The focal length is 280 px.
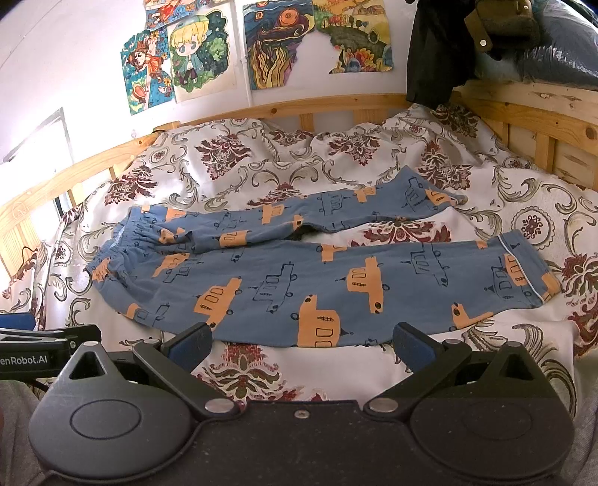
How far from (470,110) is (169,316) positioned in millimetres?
930

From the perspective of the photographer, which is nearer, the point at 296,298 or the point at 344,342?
the point at 344,342

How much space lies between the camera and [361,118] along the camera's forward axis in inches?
34.44

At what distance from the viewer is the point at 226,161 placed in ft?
2.345

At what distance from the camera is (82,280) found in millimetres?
354

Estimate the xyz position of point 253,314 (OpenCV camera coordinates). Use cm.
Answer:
(-5.4, 6.3, 30.1)

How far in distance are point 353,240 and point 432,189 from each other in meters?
0.209

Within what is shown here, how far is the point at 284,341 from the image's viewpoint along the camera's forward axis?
268mm

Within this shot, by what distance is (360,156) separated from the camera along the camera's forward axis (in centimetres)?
65.9

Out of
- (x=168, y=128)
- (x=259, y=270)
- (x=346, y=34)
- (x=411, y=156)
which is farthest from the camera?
(x=168, y=128)

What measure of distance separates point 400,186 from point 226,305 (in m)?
0.380

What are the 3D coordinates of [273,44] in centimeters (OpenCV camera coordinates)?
(-10.5, -77.5, 79.8)

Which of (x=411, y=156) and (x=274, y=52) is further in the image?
(x=274, y=52)

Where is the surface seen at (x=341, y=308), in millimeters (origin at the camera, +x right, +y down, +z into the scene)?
(41, 54, 292)

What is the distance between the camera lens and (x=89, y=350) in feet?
0.216

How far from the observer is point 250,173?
670mm

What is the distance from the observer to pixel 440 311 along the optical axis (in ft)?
0.852

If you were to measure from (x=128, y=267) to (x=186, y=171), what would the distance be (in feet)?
1.182

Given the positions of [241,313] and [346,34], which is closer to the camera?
[241,313]

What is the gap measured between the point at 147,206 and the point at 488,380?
0.603m

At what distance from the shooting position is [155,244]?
1.498ft

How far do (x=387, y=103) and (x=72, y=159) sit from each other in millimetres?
1546

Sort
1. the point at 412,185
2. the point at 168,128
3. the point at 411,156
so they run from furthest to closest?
the point at 168,128
the point at 411,156
the point at 412,185
